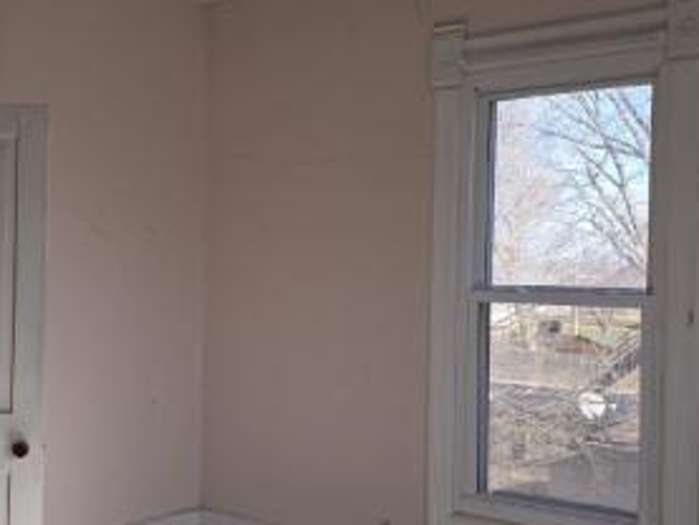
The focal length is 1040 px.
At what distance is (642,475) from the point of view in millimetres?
3987

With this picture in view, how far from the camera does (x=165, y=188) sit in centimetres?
507

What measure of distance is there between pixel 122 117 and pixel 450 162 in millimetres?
1560

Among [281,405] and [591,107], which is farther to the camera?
[281,405]

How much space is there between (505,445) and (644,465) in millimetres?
593

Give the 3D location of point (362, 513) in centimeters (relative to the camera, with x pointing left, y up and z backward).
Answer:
(-5, -113, -468)

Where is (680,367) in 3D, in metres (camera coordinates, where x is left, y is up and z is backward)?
(-1.17, -0.38, -3.85)

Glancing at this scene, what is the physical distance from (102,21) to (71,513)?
2.25 metres

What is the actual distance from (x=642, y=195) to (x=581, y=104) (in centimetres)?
44

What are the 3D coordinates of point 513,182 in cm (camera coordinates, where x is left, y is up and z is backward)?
(-66, 32, -437)

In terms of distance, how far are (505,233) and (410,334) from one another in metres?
0.60

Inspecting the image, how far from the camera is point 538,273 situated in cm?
428

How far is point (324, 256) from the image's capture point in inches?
191

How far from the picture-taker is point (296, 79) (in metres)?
4.96

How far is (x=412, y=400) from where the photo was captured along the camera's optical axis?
4.55 m

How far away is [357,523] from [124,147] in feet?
6.68

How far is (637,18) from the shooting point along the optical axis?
13.0 ft

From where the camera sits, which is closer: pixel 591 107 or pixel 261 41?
pixel 591 107

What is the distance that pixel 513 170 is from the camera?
437 cm

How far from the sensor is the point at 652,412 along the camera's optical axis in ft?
13.0

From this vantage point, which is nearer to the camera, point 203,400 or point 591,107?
point 591,107
